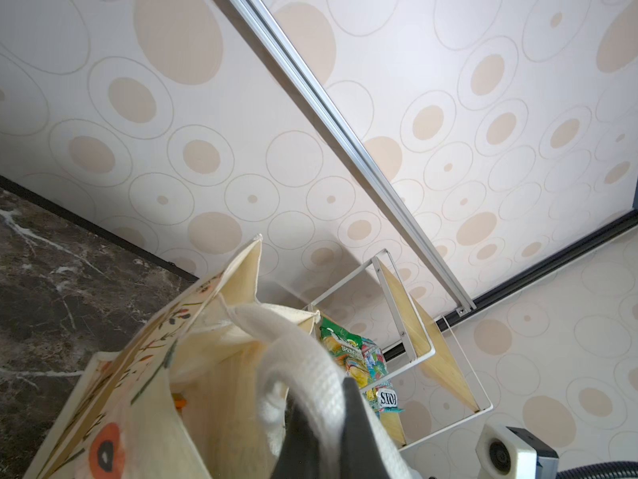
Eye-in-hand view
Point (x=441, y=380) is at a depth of 41.8 cm.
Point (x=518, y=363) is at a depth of 76.1 cm.
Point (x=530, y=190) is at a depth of 62.4 cm.
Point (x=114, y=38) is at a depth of 34.8 cm.
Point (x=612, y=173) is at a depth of 63.5 cm.
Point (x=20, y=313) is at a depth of 33.5 cm.
